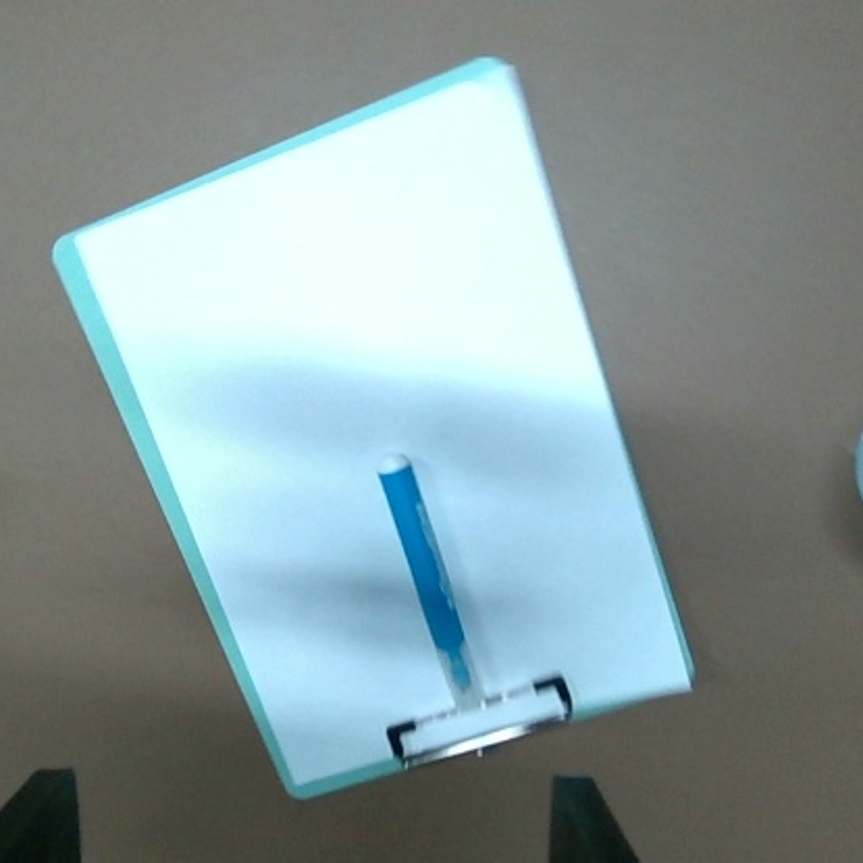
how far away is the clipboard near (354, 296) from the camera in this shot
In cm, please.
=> 37.0 cm
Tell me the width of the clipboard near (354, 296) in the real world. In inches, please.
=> 8.7 in
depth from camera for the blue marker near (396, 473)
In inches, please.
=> 14.9 in
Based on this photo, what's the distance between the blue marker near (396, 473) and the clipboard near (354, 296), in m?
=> 0.084 m
